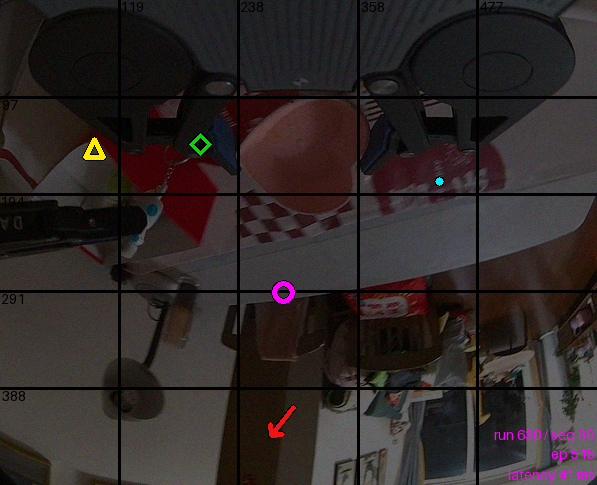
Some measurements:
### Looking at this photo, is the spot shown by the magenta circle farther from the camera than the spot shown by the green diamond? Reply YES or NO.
YES.

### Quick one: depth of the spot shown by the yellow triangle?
34.7 cm.

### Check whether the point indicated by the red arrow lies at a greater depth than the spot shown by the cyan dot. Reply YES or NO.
YES.

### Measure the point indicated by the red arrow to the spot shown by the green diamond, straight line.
231.7 cm.

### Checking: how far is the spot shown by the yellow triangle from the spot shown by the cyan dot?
54.5 cm.

